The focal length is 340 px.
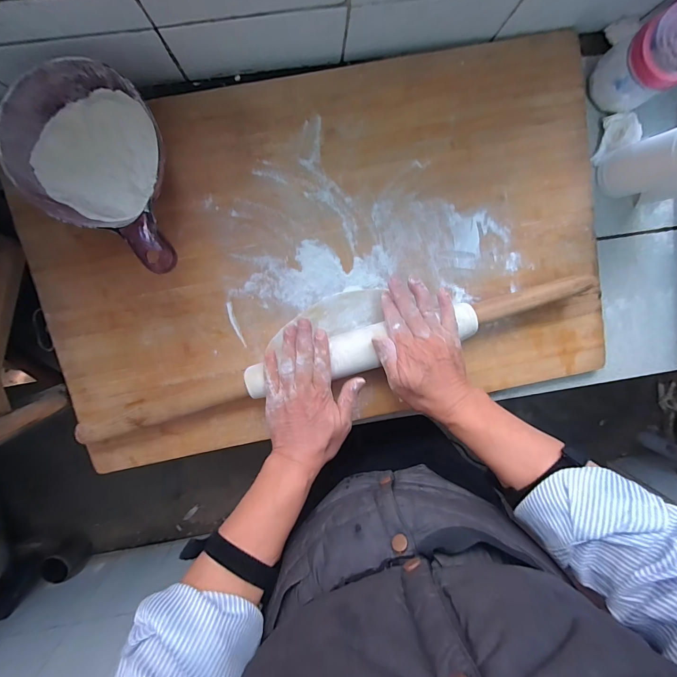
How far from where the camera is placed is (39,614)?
1125mm

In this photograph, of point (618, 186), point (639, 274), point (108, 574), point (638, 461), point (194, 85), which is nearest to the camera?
point (194, 85)

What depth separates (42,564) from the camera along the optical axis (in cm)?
120.0

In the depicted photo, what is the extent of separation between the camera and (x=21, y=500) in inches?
46.11

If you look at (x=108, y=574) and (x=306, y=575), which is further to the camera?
(x=108, y=574)

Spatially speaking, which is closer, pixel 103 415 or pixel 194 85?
pixel 194 85

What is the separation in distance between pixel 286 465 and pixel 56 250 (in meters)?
0.40

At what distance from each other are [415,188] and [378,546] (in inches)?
16.56

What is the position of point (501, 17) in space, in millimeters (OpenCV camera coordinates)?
(195, -386, 403)

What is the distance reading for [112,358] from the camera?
467 millimetres

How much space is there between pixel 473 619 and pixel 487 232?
0.43 meters

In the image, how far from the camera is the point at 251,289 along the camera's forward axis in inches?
18.31

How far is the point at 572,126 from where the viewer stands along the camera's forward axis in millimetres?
458

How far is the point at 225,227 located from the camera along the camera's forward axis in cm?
44.7

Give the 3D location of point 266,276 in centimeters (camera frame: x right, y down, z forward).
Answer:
(-9.9, -8.7, 46.5)

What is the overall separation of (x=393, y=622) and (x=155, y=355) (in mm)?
414

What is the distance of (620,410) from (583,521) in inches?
56.29

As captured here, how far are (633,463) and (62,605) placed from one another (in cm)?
214.4

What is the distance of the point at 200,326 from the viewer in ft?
1.55

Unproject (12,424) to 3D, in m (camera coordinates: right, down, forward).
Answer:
(-0.380, 0.098, 0.401)

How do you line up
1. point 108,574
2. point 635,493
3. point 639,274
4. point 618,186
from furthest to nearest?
point 108,574 → point 639,274 → point 618,186 → point 635,493

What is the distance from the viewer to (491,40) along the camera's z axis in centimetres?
43.7

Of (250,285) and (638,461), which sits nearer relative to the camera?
(250,285)
